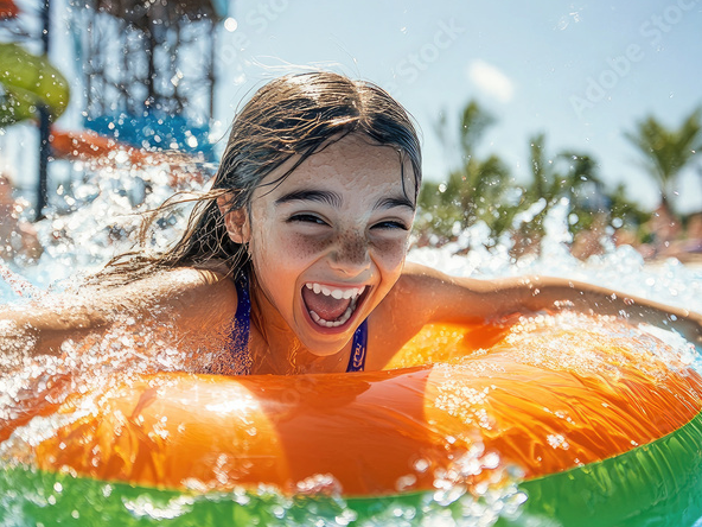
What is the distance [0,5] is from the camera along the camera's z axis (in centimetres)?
949

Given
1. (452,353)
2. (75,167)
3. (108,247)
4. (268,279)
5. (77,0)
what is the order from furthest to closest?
1. (77,0)
2. (75,167)
3. (108,247)
4. (452,353)
5. (268,279)

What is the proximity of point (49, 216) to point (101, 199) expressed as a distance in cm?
238

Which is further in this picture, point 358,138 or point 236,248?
point 236,248

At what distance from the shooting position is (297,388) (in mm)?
1626

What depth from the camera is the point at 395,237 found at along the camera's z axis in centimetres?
207

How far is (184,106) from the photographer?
14039 mm

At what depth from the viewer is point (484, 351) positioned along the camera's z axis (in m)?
2.23

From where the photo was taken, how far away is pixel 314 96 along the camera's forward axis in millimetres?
2146

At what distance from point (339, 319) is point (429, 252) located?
3.96 metres

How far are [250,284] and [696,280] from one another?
7.03 m

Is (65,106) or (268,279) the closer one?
(268,279)

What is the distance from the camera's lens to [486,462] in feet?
4.96

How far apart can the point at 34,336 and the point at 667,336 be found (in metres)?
2.42

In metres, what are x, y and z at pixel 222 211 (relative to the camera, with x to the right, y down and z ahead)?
(-0.47, -0.19, 2.39)

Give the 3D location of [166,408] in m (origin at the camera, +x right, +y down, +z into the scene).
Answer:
(-0.42, 0.33, 1.49)

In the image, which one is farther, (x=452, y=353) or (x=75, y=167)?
(x=75, y=167)

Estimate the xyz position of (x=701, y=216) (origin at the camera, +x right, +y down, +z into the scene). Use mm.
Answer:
(9541, -1279, 18773)

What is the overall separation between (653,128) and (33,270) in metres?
23.7

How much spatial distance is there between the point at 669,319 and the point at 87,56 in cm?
1209

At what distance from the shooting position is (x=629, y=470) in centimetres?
164

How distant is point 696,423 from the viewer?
1.96 m

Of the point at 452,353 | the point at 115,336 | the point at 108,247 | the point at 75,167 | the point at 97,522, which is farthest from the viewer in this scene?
the point at 75,167
